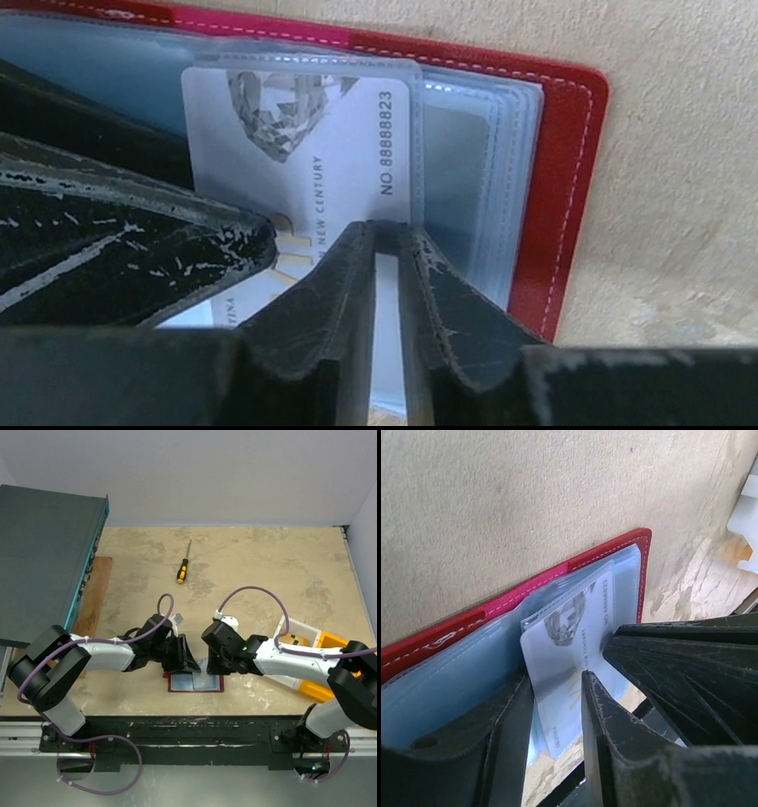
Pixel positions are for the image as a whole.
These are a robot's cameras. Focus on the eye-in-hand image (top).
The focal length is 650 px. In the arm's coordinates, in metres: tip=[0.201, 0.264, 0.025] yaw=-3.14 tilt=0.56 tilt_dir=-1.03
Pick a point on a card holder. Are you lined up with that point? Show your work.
Card holder: at (567, 154)
Where the gripper would land: (405, 212)
Error right in the image ≈ 0.038 m
Error up in the image ≈ 0.021 m
Image right, in the arm's axes = (cos(yaw), sin(yaw)) = (cos(-3.14), sin(-3.14)) = (-1.000, -0.002)
Image up, in the arm's axes = (-sin(yaw), cos(yaw)) = (0.002, -1.000)
Move = error right × image right + error up × image up = 0.038 × (-1.000, -0.002) + 0.021 × (0.002, -1.000) = (-0.038, -0.021) m
Goal = tip + move = (0.201, 0.264) + (-0.038, -0.021) = (0.163, 0.243) m
Length of the move = √((-0.038)² + (-0.021)²) = 0.043 m
Lined up (within 0.02 m)? 0.043 ≥ 0.02, so no
